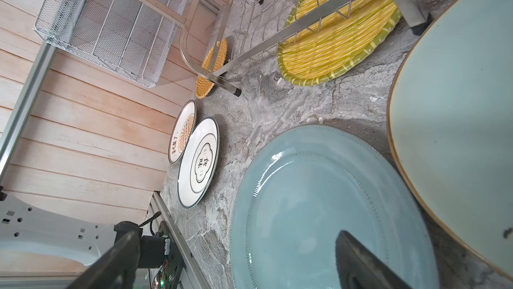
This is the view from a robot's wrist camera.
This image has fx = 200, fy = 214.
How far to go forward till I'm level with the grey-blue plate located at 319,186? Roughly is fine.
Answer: 100 mm
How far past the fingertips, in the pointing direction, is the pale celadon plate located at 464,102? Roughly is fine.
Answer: 77 mm
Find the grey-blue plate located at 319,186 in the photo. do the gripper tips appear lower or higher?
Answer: Lower
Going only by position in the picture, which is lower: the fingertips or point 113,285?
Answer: Point 113,285
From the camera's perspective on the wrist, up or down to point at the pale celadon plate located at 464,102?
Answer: Up
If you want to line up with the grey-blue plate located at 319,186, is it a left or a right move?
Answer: Right
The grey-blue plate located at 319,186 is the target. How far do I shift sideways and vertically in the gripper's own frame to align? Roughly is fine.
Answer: 90 mm to the right, 60 mm down
